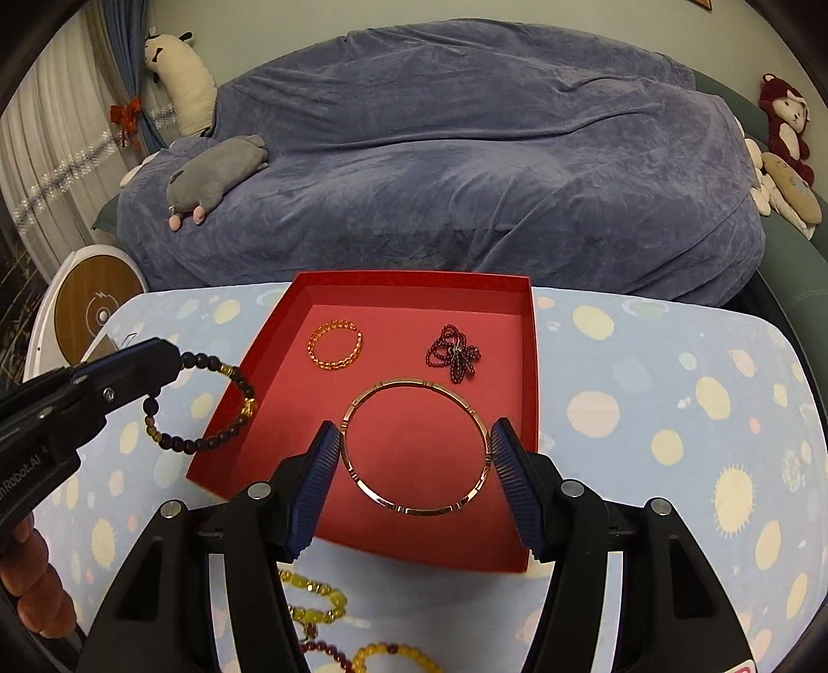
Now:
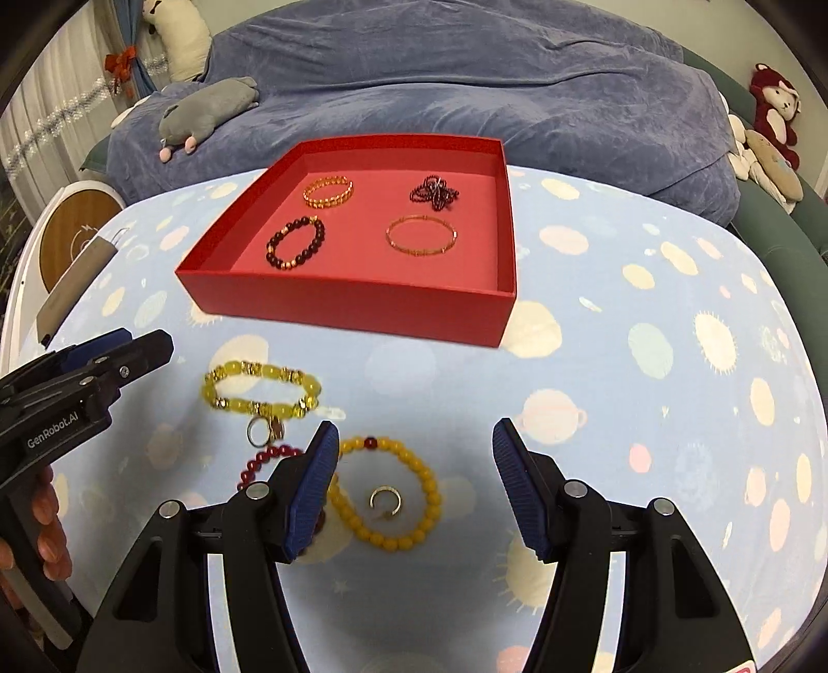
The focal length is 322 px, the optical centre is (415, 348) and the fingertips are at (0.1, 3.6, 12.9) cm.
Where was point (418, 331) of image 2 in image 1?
[436, 562]
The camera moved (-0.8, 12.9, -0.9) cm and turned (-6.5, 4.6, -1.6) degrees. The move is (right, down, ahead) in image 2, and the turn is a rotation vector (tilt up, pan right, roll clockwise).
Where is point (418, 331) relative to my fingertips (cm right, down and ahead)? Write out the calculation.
Same point in image 1: (436, 562)
Lens distortion: too large to triangulate
Depth ≈ 19.8 cm
Right of the camera = (x - centre x) · depth / focal length = (418 - 415) · 19.8 / 322 = 0.2 cm
Down from the camera = (y - centre y) · depth / focal length = (331 - 348) · 19.8 / 322 = -1.0 cm
Offset = (right, down, depth) - fingertips = (0.2, -1.0, 19.8) - (0.1, 3.6, 12.9) = (0.1, -4.6, 6.9) cm
Between the fingers? no
